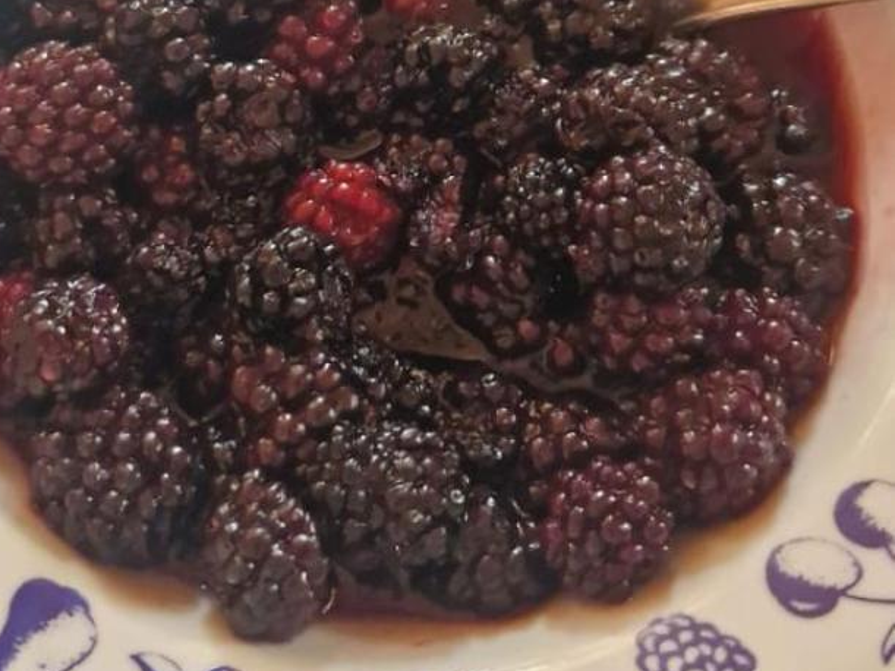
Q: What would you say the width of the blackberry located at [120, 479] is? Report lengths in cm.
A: 2.1 centimeters
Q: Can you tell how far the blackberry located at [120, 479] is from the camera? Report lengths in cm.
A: 26.0 centimeters
